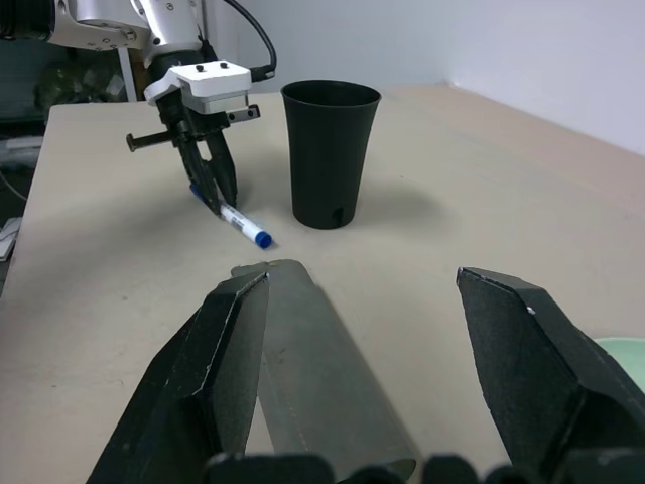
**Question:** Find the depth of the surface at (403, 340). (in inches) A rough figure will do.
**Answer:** approximately 10 inches

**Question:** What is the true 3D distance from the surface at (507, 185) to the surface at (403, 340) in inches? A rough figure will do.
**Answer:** approximately 11 inches

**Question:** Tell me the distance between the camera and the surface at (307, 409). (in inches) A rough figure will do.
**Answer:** approximately 7 inches

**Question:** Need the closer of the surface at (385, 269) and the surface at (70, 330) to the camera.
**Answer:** the surface at (70, 330)

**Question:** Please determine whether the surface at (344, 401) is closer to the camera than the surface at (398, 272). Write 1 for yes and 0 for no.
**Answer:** 1

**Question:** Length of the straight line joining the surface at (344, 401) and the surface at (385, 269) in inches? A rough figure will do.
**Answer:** approximately 5 inches

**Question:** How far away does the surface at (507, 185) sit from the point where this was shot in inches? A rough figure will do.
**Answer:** approximately 18 inches

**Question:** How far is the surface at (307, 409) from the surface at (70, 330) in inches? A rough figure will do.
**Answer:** approximately 6 inches

